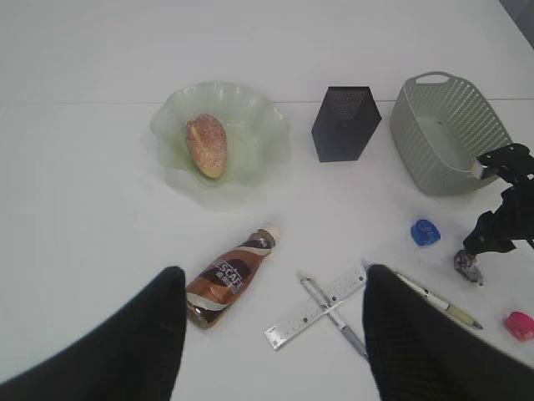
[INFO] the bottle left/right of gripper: left
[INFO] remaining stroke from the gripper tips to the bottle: 32 cm
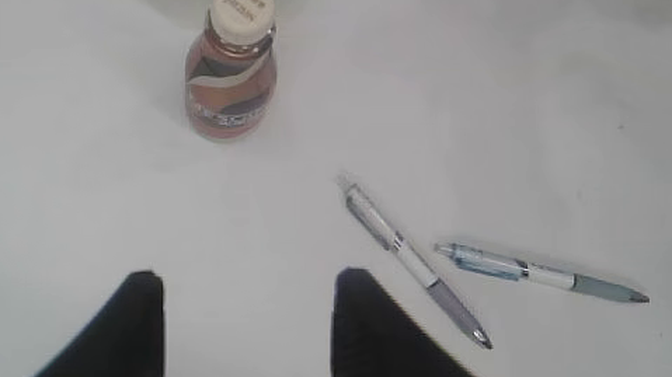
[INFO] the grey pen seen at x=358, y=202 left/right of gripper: right
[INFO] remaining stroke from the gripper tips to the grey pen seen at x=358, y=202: 33 cm
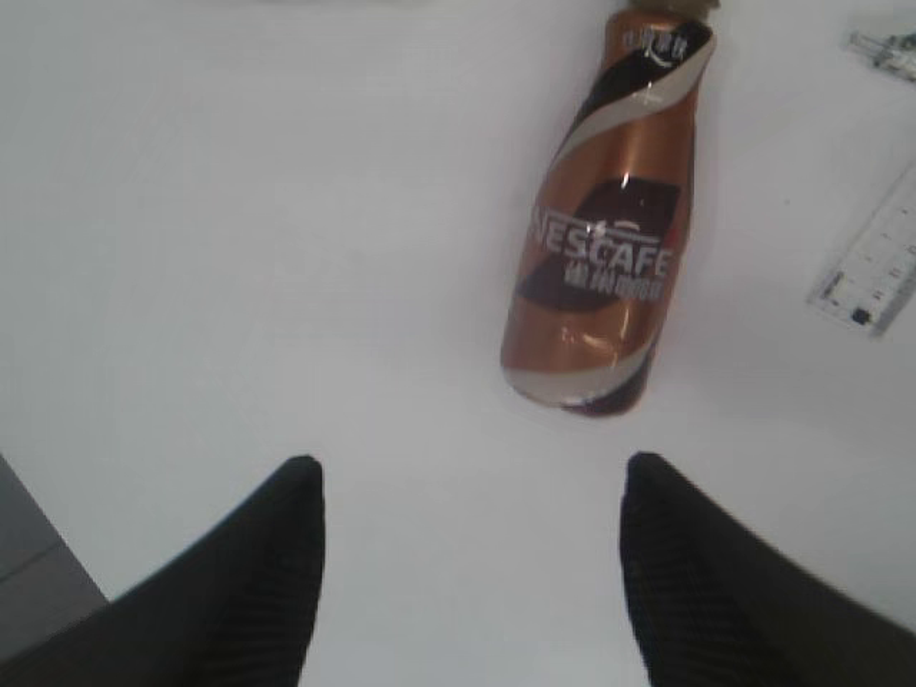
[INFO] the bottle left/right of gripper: right
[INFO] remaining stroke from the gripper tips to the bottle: 13 cm
